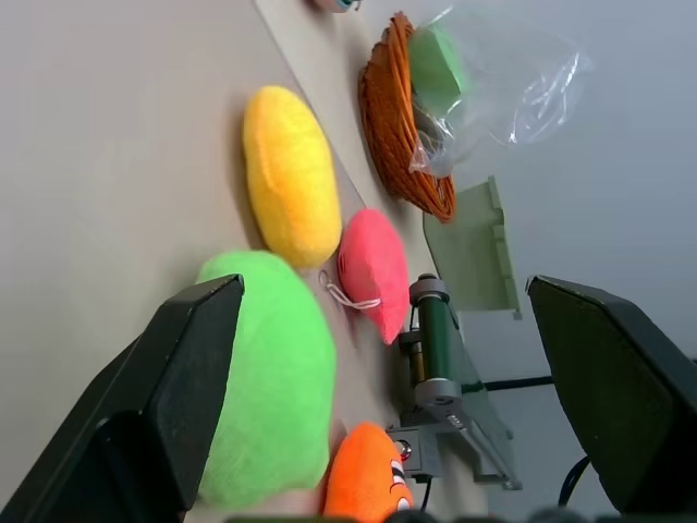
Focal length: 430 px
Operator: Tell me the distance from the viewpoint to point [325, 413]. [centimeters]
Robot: Approx. 17 cm.
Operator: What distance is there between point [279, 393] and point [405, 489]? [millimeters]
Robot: Approx. 136 mm.
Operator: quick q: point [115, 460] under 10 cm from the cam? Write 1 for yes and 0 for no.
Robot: 1
